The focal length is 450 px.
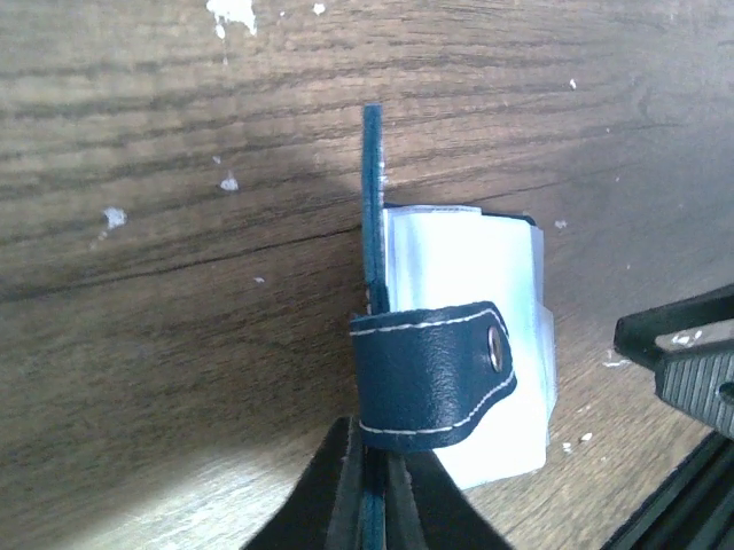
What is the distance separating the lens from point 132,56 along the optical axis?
124mm

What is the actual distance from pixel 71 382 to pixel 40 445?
0.051 ft

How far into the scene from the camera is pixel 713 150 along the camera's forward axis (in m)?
0.318

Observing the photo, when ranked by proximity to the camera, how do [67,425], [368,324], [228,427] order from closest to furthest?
[368,324], [67,425], [228,427]

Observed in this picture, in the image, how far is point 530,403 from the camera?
0.541 feet

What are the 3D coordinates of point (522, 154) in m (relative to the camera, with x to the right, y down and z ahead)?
(0.070, -0.058, 0.208)

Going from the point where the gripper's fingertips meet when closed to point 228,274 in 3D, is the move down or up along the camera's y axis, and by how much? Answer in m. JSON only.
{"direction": "up", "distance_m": 0.036}

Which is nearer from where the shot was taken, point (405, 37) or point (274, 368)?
point (274, 368)

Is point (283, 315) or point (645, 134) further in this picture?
point (645, 134)

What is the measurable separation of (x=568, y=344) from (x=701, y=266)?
0.499 ft

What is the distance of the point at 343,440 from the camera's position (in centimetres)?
7.9

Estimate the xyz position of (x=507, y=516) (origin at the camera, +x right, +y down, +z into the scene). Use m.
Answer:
(0.057, 0.099, 0.186)

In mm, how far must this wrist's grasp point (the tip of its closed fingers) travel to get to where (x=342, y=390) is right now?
56

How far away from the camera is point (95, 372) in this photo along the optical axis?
0.114 m

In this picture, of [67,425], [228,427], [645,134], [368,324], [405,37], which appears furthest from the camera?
[645,134]

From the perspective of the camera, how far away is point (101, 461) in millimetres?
113

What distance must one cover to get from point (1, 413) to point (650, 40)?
0.367 meters

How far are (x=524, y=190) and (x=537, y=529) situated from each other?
0.151 metres

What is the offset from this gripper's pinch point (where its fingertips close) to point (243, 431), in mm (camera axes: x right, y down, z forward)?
(-38, 10, 37)

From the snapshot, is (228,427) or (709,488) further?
(709,488)

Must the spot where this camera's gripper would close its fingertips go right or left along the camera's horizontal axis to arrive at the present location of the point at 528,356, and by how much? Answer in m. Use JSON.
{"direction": "right", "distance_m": 0.057}

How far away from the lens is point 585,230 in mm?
229

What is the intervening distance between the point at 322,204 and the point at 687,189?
267 millimetres

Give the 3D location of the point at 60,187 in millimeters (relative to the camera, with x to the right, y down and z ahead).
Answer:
(-79, -23, 113)

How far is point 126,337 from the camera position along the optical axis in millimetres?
118

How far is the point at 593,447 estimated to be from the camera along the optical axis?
219 mm

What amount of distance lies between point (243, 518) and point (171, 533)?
20mm
